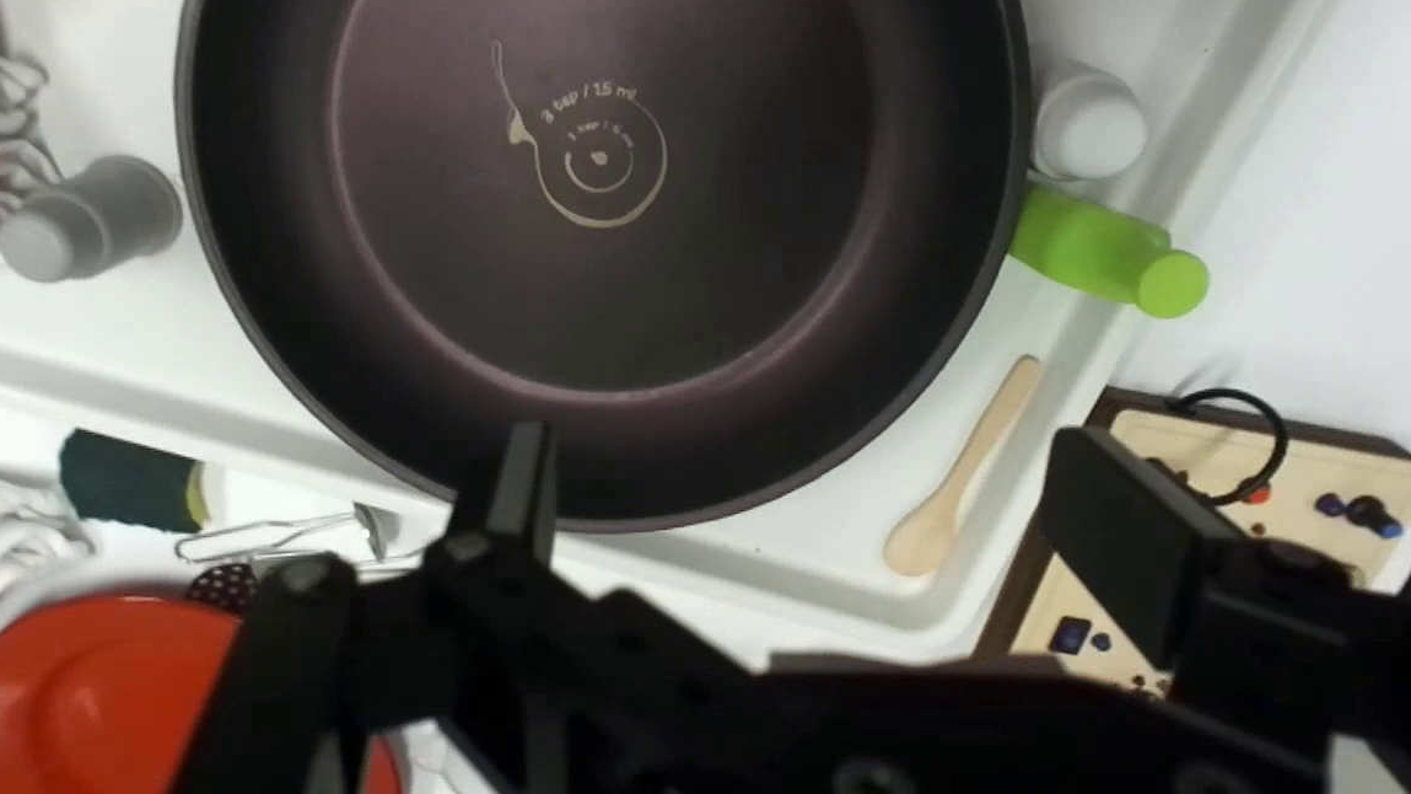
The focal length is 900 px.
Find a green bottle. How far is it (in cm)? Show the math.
Pixel: (1099, 252)
Endpoints: (1095, 296), (1127, 215)
Apparent size = √((1127 - 1095)² + (296 - 215)²) = 87 px
Actual size ≈ 2.8 cm
Depth = focal length · actual size / apparent size = 900 · 2.8 / 87 = 29.0 cm
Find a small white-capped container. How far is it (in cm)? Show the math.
Pixel: (1091, 132)
Endpoints: (1084, 181), (1100, 71)
Apparent size = √((1100 - 1084)² + (181 - 71)²) = 111 px
Actual size ≈ 3.8 cm
Depth = focal length · actual size / apparent size = 900 · 3.8 / 111 = 30.8 cm
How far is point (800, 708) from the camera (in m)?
0.08
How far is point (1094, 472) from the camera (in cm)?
14.6
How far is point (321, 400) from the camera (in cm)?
37.4
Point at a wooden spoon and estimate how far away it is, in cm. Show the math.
Pixel: (960, 479)
Endpoints: (896, 574), (1041, 371)
Apparent size = √((1041 - 896)² + (574 - 371)²) = 249 px
Actual size ≈ 12.6 cm
Depth = focal length · actual size / apparent size = 900 · 12.6 / 249 = 45.5 cm
